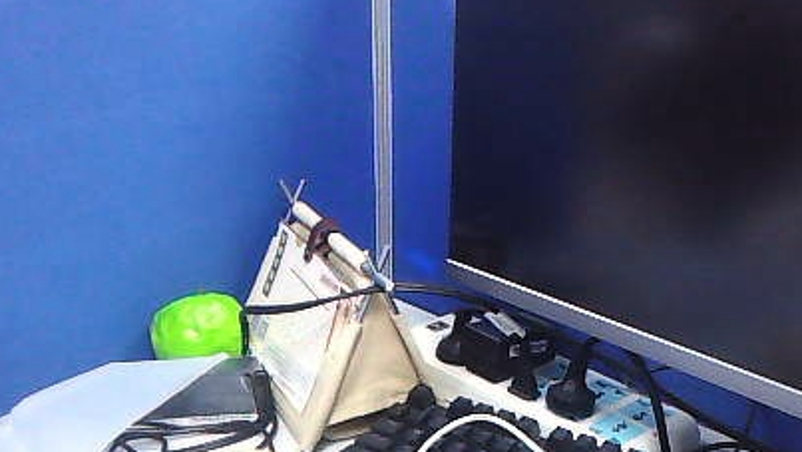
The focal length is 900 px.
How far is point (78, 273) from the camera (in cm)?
72.1
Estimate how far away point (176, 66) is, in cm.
72.6
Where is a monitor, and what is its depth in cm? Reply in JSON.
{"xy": [775, 134], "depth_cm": 47.7}
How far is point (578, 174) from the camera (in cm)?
57.4
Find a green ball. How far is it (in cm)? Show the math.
Location: (192, 325)
Endpoints: (149, 326), (239, 323)
Apparent span = sqrt((239 - 149)^2 + (326 - 323)^2) = 90 px
Actual span: about 7.3 cm
Distance = focal length * actual span / apparent span = 900 * 7.3 / 90 = 73.0 cm
